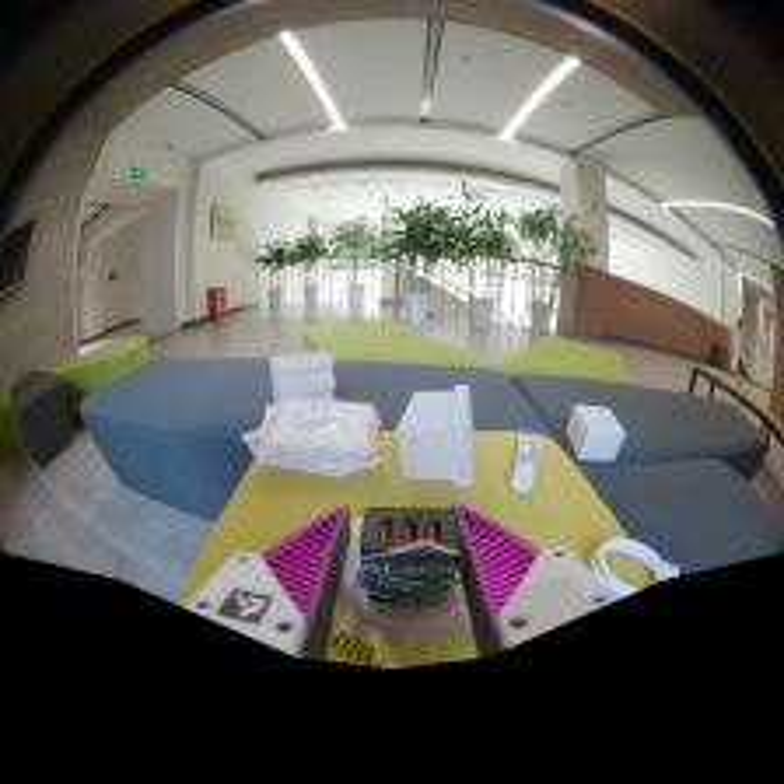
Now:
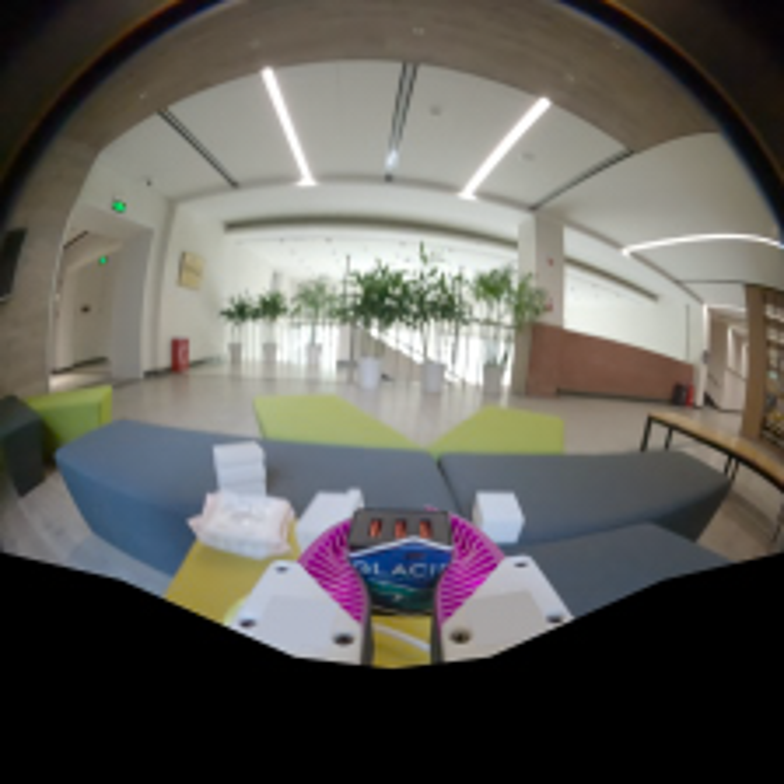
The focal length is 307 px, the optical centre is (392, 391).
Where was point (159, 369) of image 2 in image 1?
[196, 319]
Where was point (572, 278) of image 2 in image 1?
[614, 226]
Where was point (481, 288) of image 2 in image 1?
[526, 227]
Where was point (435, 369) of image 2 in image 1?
[482, 306]
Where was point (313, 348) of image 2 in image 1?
[354, 289]
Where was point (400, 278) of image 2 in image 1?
[444, 214]
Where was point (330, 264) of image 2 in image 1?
[368, 207]
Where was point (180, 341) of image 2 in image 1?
[217, 290]
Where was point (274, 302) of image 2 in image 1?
[313, 245]
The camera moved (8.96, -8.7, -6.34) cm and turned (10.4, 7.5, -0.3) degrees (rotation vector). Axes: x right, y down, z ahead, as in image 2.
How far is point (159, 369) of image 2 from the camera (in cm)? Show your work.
Match in image 1: (196, 319)
Lens distortion: too large to triangulate
Depth ≈ 386.9 cm
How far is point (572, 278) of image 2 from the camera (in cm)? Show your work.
Match in image 1: (614, 226)
Lens distortion: too large to triangulate
Depth ≈ 548.0 cm
